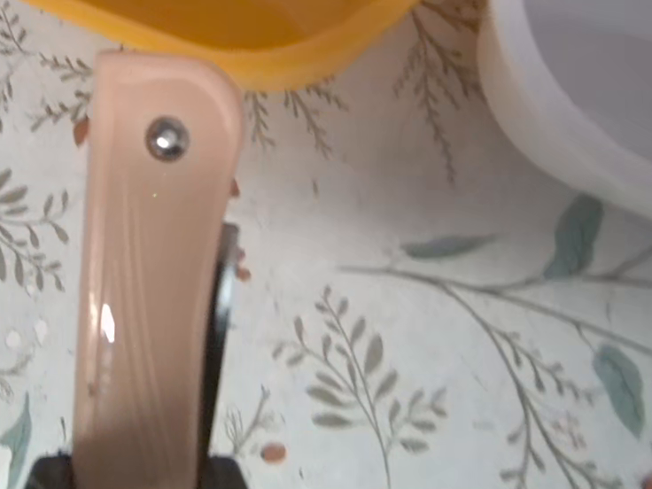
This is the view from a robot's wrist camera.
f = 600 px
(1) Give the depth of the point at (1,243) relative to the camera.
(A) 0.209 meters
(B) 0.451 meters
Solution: A
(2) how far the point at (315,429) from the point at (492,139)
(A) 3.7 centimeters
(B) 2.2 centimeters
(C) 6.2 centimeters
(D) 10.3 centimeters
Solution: D
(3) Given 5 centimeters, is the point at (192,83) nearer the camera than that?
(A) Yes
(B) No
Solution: B
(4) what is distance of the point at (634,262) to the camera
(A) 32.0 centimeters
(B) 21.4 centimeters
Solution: B
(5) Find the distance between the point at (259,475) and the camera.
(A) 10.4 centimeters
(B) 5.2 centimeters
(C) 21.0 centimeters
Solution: C
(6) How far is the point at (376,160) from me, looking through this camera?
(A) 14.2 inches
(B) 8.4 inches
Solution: B
